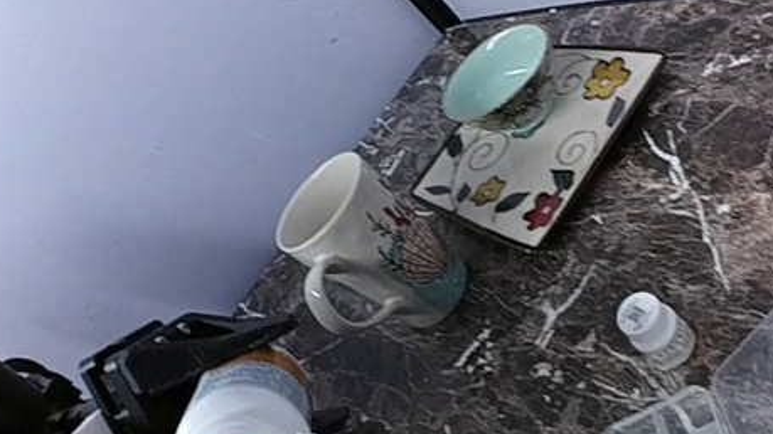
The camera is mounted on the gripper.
1. Which side of the small capped bottle @ (650, 327), right or left in the camera view, faces away from the cream mug?
[A] right [B] left
[A] right
2. If we keep only the pixel columns to the right of the cream mug's center, is the small capped bottle @ (650, 327)'s center kept?
[A] yes [B] no
[A] yes
3. In a depth visualization where nearer surfaces are drawn brighter, which would appear brighter, the cream mug or the small capped bottle @ (650, 327)?
[A] the cream mug [B] the small capped bottle
[B] the small capped bottle
4. Scanning this image right to left, as in Arabic, would you reach the square floral plate @ (543, 148) before or after the centre?
[A] after [B] before
[B] before
5. If the cream mug is ranked as less distant from the camera than the small capped bottle @ (650, 327), is that ranking correct or wrong?
[A] wrong [B] correct
[A] wrong
